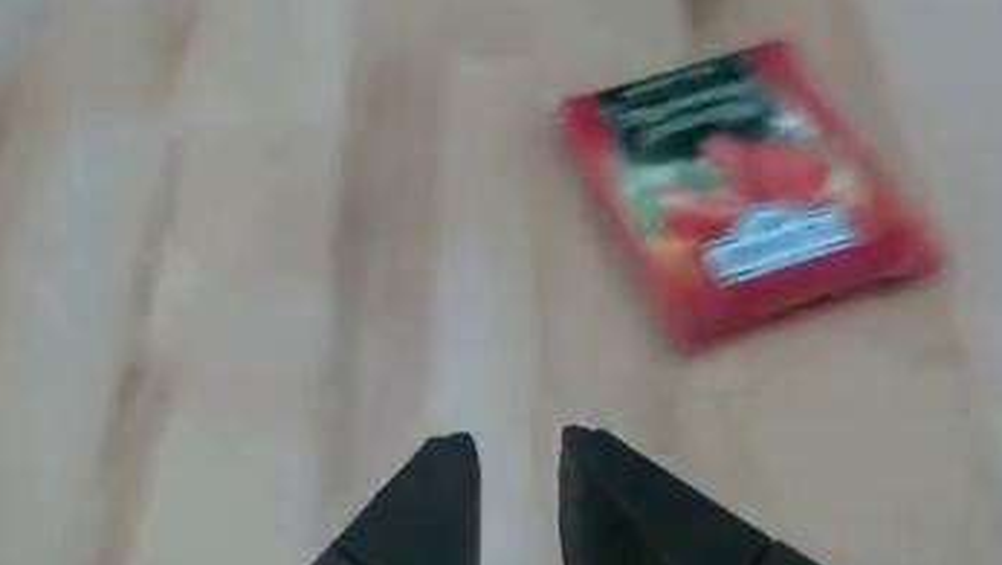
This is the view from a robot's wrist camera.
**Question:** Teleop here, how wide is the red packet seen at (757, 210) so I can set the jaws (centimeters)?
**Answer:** 6.4cm or so.

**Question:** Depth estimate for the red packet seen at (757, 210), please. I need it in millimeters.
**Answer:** Depth: 215mm.

